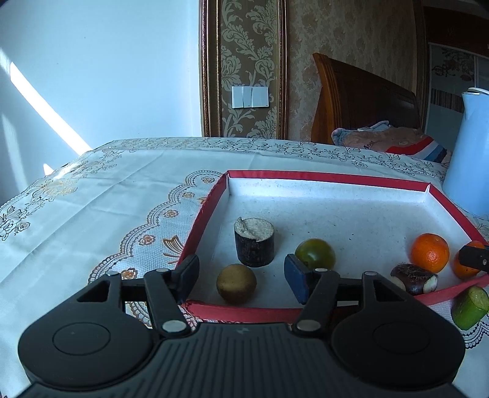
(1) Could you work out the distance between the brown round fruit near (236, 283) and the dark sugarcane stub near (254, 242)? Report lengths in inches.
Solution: Just about 1.6 inches.
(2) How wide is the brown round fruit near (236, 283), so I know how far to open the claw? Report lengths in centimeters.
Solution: Somewhere near 2.9 centimeters.
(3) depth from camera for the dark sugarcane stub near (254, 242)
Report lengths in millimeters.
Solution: Looks like 178 millimeters.
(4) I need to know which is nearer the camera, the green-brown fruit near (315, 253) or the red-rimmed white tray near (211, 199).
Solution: The green-brown fruit, it seems.
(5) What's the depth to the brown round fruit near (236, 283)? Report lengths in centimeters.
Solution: 15.0 centimeters.
